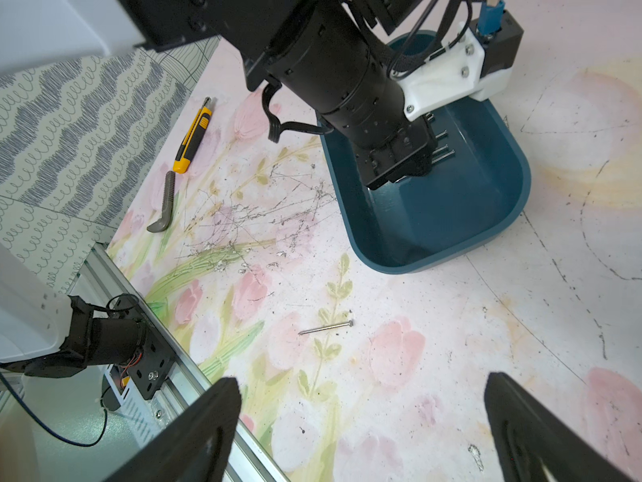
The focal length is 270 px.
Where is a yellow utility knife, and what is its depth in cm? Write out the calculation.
Position in the image: (193, 139)
Edges: (176, 172), (208, 108)
Apparent span = sqrt((208 - 176)^2 + (172 - 108)^2) = 72 px
Physical span ≈ 13.6 cm
Distance = focal length * physical span / apparent span = 270 * 13.6 / 72 = 51.0 cm
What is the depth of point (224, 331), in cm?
38.3
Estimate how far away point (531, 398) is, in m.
0.078
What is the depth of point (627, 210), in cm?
23.4
